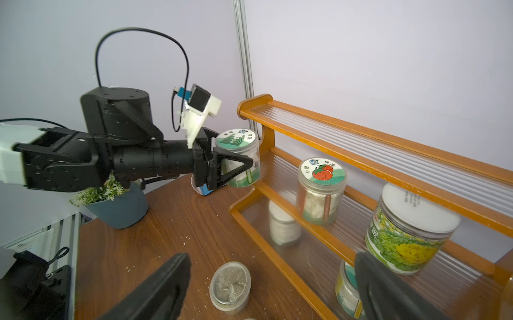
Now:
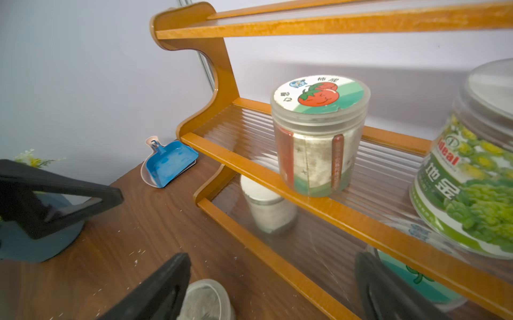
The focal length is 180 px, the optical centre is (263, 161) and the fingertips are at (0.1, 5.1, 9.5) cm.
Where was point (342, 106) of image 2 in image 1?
[332, 183]
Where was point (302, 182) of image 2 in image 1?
[308, 214]
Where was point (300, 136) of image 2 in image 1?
[310, 191]
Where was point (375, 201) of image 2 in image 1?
[345, 234]
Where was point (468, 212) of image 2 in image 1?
[381, 245]
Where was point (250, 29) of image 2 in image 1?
[293, 134]
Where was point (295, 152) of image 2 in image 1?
[306, 198]
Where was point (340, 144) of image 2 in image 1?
[329, 199]
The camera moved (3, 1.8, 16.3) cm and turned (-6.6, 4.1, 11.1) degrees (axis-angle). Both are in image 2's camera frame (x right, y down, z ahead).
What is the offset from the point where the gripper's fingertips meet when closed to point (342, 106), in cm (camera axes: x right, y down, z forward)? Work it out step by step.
Same point in image 1: (332, 183)
Lens distortion: small, but non-square pixels can throw off triangulation
Depth ≈ 14.5 cm
Right of the camera ≈ 6.3 cm
Down from the camera ≈ -4.1 cm
From the fingertips = (right, down, depth) - fingertips = (6.3, -4.1, 14.5) - (0.1, 5.1, 9.5) = (6.2, -9.2, 5.0) cm
Between the fingers? no
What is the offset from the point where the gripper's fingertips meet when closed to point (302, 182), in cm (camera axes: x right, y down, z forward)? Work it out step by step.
Same point in image 1: (308, 214)
Lens distortion: small
Without the rotation = (308, 214) rotated by (6.6, -4.1, -11.1) degrees = (301, 184)
Parallax in y = 184 - 182 = 2 px, too small to triangulate
Depth ≈ 17.5 cm
Right of the camera = (x - centre x) · depth / focal length = (302 - 263) · 17.5 / 180 = 3.8 cm
Down from the camera = (y - centre y) · depth / focal length = (182 - 161) · 17.5 / 180 = 2.0 cm
From the fingertips = (right, down, depth) - fingertips = (3.8, 2.0, 17.5) - (0.1, 5.1, 9.5) = (3.7, -3.1, 8.0) cm
Between the fingers? no
